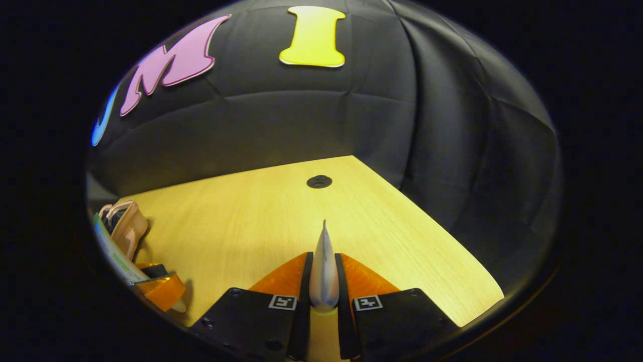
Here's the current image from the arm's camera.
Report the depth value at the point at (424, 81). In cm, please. 34.6
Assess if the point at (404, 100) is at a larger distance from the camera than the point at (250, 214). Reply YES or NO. YES
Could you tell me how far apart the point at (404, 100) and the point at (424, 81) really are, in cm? 13.1
